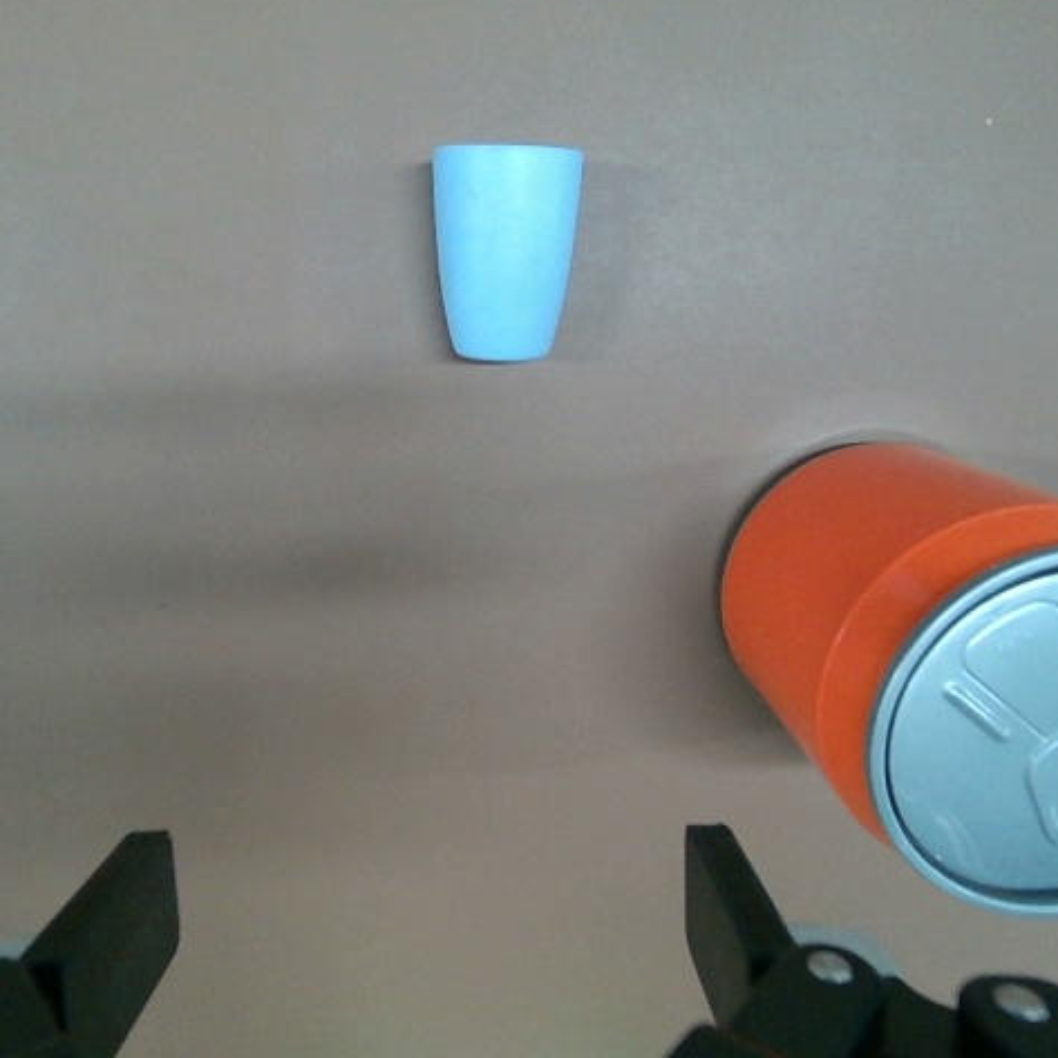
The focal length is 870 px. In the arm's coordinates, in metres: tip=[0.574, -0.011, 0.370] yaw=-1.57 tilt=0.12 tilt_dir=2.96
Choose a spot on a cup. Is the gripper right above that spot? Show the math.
Cup: at (506, 251)
Spot straight below the gripper: (478, 478)
Offset right in the image ≈ 0.018 m
Offset up in the image ≈ 0.128 m
Image right, in the arm's axes = (cos(yaw), sin(yaw)) = (cos(-1.57), sin(-1.57)) = (0.001, -1.000)
Image up, in the arm's axes = (-sin(yaw), cos(yaw)) = (1.000, 0.001)
Move = offset right × image right + offset up × image up = 0.018 × (0.001, -1.000) + 0.128 × (1.000, 0.001) = (0.128, -0.018) m
New position = tip + move = (0.574, -0.011) + (0.128, -0.018) = (0.702, -0.029) m
Distance to move = √(0.128² + (-0.018)²) = 0.129 m
Lined up (within 0.02 m)? 0.129 ≥ 0.02, so no
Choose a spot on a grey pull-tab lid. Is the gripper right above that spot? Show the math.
Grey pull-tab lid: at (1045, 734)
Spot straight below the gripper: (478, 478)
Offset right in the image ≈ 0.233 m
Offset up in the image ≈ -0.070 m
Image right, in the arm's axes = (cos(yaw), sin(yaw)) = (cos(-1.57), sin(-1.57)) = (0.001, -1.000)
Image up, in the arm's axes = (-sin(yaw), cos(yaw)) = (1.000, 0.001)
Move = offset right × image right + offset up × image up = 0.233 × (0.001, -1.000) + (-0.070) × (1.000, 0.001) = (-0.070, -0.233) m
New position = tip + move = (0.574, -0.011) + (-0.070, -0.233) = (0.504, -0.244) m
Distance to move = √((-0.070)² + (-0.233)²) = 0.243 m
Lined up (within 0.02 m)? 0.243 ≥ 0.02, so no
